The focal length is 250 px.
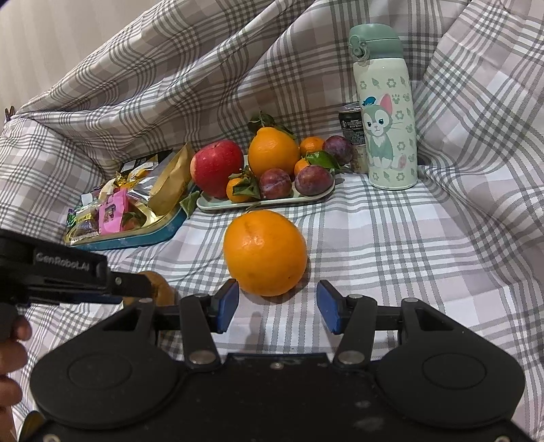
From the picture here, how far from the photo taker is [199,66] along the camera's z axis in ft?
0.970

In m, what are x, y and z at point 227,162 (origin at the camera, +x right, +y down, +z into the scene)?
(-0.066, -0.079, 0.316)

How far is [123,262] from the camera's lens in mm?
294

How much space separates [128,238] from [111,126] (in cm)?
22.0

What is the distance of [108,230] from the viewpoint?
1.098 ft

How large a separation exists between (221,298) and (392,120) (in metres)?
0.242

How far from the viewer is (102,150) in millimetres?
440

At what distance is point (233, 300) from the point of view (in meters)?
0.125

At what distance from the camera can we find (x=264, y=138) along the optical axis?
32.0 cm

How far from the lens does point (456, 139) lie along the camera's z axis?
7.96 inches

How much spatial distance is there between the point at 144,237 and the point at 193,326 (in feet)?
0.923

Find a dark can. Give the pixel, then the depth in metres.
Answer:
[354, 135], 0.312 metres

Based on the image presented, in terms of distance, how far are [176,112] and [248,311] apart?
0.364 m

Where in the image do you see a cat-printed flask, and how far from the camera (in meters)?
(388, 112), 0.233 meters

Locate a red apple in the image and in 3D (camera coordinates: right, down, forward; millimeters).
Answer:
(214, 166), at (-82, -74, 313)

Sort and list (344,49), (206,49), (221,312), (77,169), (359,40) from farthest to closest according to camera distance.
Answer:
(77,169) → (206,49) → (344,49) → (359,40) → (221,312)

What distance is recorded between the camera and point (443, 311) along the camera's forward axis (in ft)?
0.513

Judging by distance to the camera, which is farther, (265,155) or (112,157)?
(112,157)

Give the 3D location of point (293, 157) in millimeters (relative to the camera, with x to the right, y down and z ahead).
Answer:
(19, -85, 320)

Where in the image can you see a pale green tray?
(265, 203)

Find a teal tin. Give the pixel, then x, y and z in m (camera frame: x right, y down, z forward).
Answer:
[136, 237], at (-0.195, 0.019, 0.310)

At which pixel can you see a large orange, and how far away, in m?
(265, 253), 0.179 m

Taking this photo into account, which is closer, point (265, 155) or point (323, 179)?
point (323, 179)
